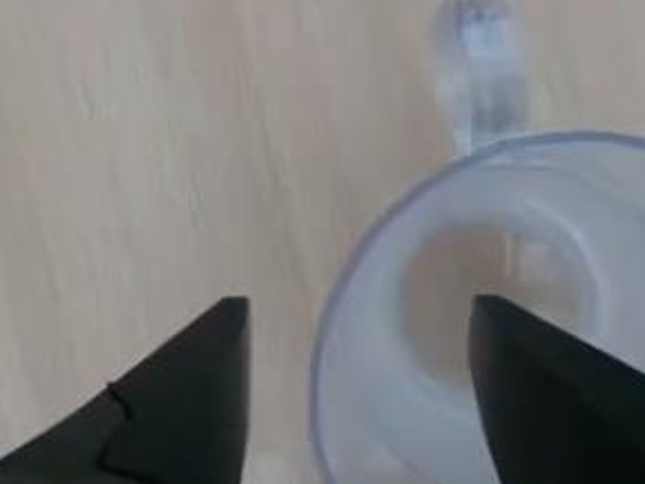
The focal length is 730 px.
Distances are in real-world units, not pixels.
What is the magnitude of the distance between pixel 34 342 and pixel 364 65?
0.109 meters

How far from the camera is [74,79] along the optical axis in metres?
0.178

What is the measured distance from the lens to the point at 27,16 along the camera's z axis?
178 millimetres

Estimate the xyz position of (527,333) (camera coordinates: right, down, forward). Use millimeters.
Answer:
(26, 11, 92)

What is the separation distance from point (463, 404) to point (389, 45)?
0.294 ft

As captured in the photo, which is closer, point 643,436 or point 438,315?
point 643,436

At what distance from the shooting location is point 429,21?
0.172 m

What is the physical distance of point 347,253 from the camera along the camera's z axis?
0.580ft

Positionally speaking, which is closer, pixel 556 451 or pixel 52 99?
pixel 556 451

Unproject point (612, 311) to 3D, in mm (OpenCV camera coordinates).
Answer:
(69, 16, 175)

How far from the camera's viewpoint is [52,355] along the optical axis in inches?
7.25

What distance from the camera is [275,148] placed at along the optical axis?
0.177 metres

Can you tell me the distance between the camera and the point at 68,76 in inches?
7.03

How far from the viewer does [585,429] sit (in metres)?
0.074

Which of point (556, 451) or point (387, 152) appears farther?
point (387, 152)

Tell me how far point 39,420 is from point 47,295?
3.3 centimetres

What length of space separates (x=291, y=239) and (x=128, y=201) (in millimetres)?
42

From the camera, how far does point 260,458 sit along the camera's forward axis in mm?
183

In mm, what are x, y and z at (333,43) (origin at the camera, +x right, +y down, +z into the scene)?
(3, -48, 174)

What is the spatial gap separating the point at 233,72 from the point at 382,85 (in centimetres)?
3.7

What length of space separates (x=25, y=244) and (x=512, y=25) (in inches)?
5.18
